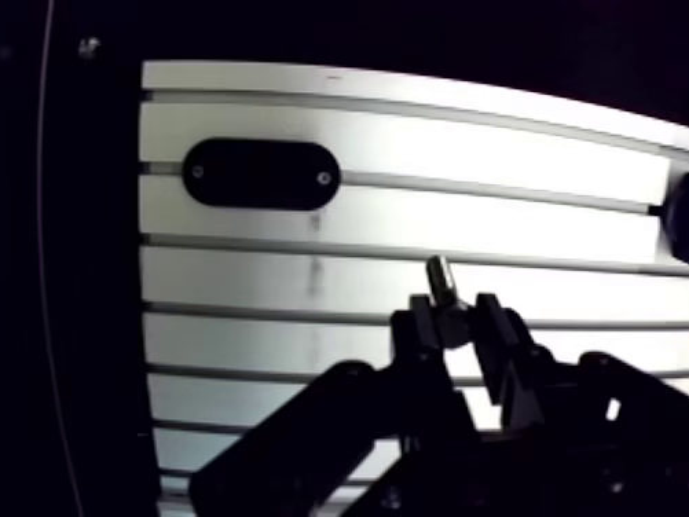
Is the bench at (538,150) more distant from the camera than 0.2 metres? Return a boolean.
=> true
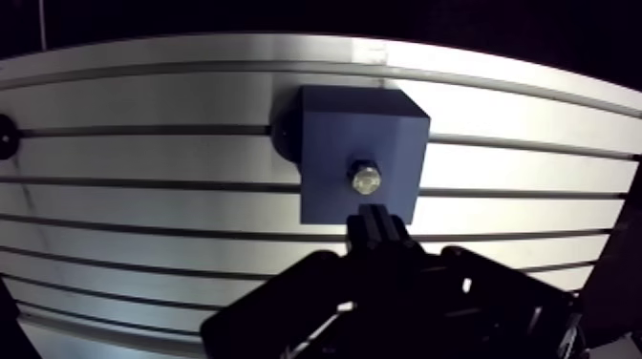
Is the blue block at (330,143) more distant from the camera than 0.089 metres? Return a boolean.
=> true
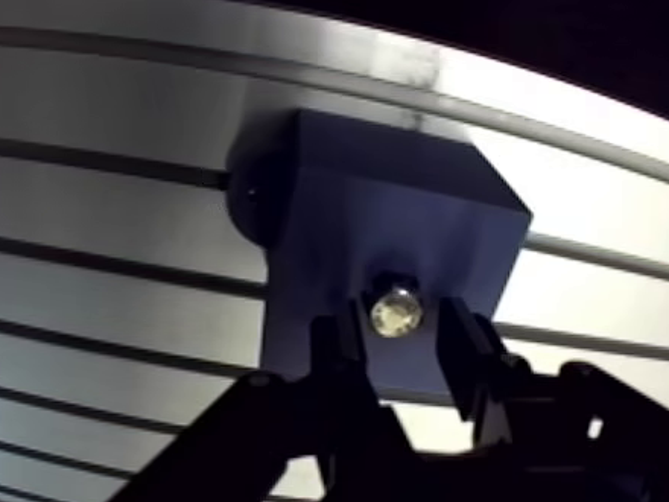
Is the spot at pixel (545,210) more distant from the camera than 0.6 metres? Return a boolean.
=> false
